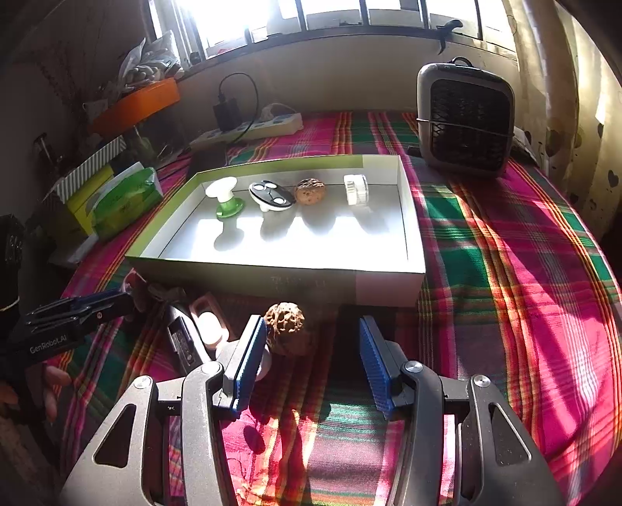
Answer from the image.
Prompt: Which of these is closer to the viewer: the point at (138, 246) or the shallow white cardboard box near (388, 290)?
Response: the shallow white cardboard box near (388, 290)

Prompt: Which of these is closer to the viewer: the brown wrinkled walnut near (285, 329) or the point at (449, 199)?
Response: the brown wrinkled walnut near (285, 329)

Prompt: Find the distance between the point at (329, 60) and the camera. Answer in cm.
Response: about 39.8 cm

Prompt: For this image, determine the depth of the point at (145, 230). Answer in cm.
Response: about 19.7 cm

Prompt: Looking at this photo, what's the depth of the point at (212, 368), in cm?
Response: about 7.6 cm

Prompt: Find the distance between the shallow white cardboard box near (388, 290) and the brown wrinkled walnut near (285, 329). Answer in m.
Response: about 0.061 m

